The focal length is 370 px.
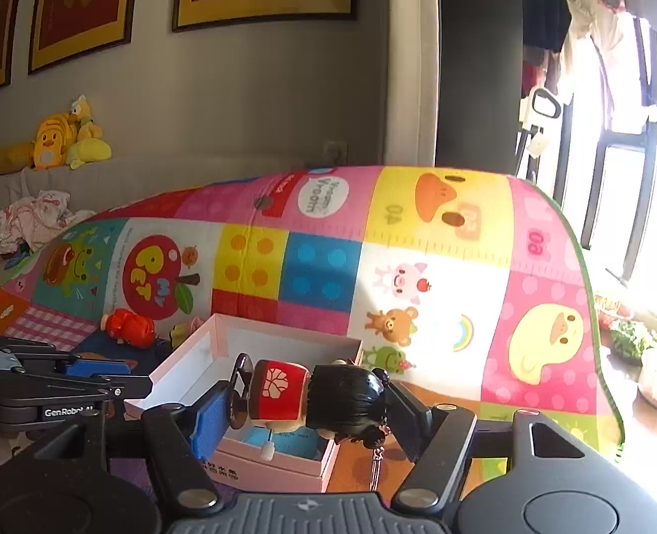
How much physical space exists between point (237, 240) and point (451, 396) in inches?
14.50

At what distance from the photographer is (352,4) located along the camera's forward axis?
3.533ft

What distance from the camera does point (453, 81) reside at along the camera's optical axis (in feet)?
2.689

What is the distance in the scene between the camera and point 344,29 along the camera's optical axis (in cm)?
112.9

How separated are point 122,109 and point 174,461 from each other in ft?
5.389

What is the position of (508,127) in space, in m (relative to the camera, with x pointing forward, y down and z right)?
(0.881, -0.382, 0.486)

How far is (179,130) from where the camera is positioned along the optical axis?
1302 mm

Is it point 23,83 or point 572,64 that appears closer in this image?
point 23,83

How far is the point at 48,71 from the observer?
1266 millimetres

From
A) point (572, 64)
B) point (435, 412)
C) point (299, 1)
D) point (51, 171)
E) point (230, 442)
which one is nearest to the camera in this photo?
point (435, 412)

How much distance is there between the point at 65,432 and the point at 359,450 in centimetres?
34.0

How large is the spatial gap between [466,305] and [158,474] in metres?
0.469

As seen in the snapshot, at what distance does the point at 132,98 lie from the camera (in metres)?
1.280

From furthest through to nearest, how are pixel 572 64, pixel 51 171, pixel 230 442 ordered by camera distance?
pixel 572 64, pixel 51 171, pixel 230 442

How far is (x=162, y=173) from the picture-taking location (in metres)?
1.159

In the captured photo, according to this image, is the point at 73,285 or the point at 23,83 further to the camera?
the point at 23,83

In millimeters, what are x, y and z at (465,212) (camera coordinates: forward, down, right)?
(484, -76, 187)

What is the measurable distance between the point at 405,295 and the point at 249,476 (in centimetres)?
30.0

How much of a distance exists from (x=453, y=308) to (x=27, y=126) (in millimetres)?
2058

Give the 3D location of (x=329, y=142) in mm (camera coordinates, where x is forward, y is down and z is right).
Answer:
(1269, -438, 7)

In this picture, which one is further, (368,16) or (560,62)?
(560,62)

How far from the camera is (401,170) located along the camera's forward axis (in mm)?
565

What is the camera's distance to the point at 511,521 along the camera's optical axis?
4.4 centimetres
